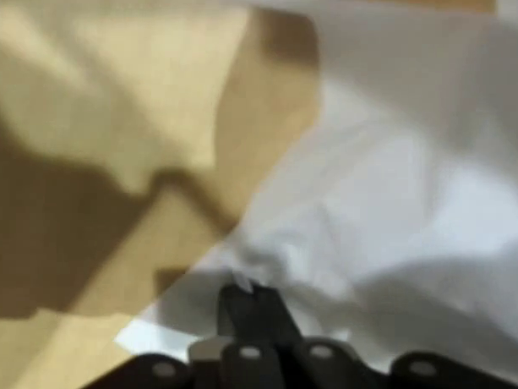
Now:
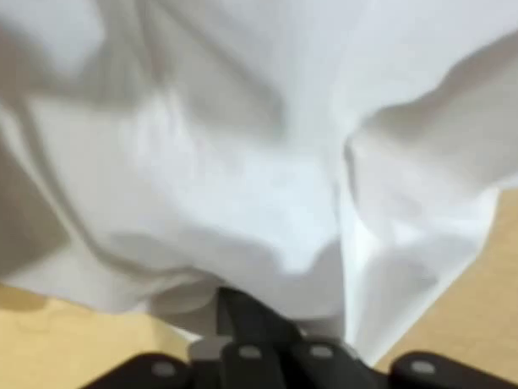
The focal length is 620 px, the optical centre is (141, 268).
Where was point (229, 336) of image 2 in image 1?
on the gripper
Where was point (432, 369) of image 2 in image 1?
on the gripper
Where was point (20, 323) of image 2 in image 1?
out of view
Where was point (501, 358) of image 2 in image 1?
out of view
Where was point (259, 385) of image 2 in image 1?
on the gripper
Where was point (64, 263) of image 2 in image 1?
out of view
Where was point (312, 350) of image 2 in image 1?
on the gripper
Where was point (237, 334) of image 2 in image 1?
on the gripper
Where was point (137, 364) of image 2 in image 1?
on the gripper
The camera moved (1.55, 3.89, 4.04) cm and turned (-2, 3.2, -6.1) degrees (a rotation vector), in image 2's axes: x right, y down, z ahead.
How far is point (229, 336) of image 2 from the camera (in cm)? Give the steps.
Match in image 1: it moves with the camera, so can't triangulate
Depth ≈ 14.4 cm
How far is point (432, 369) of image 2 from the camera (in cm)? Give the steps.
Match in image 1: it moves with the camera, so can't triangulate
Depth ≈ 11.9 cm
